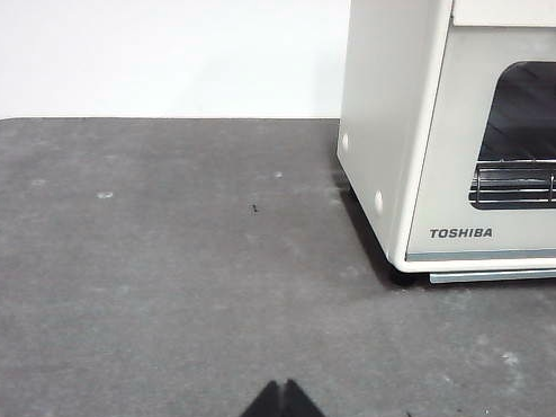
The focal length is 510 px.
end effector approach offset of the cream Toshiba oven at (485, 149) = 19.9 cm
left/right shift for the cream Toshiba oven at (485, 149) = 11.6 cm to the right
